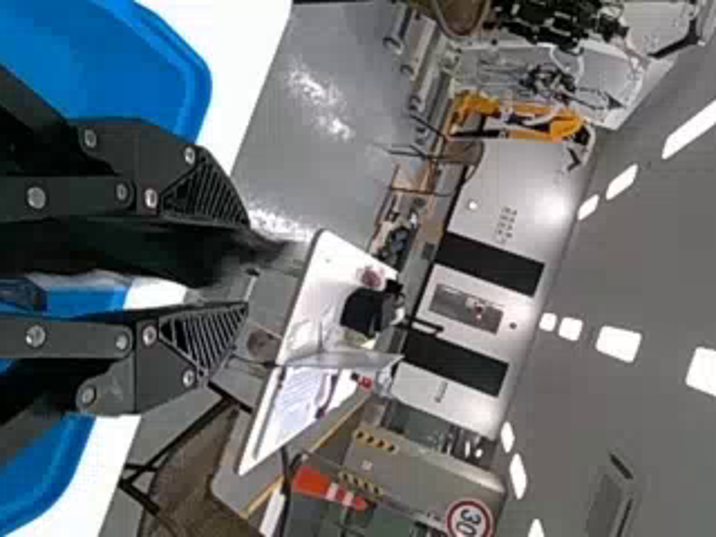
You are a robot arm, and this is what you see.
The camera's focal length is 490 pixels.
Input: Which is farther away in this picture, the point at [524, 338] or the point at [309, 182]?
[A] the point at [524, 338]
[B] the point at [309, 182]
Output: A
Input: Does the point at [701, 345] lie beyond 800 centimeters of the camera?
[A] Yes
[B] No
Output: B
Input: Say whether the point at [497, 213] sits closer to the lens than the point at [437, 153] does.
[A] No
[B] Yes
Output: A
